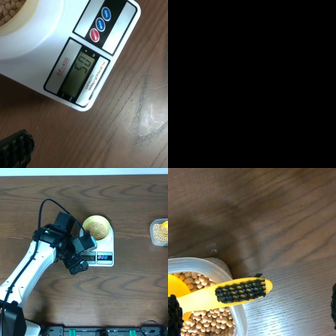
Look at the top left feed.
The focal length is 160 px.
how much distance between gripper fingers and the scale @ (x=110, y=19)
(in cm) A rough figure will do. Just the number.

14

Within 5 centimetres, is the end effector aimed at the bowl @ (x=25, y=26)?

No.

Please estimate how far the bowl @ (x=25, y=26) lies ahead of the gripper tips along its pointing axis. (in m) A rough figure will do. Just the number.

0.09

